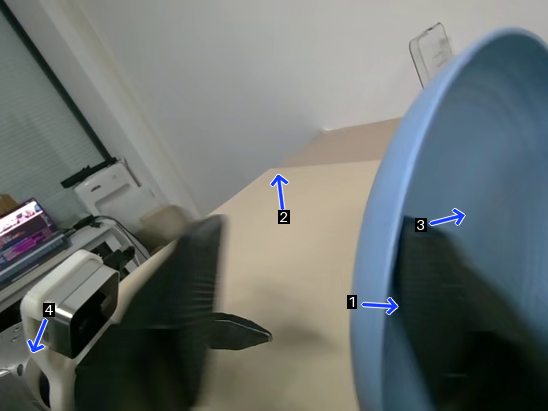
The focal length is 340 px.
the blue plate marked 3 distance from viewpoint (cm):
15
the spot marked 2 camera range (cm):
77
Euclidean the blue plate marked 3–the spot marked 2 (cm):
63
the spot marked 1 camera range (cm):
8
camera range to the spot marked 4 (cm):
17
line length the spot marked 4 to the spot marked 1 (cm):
19
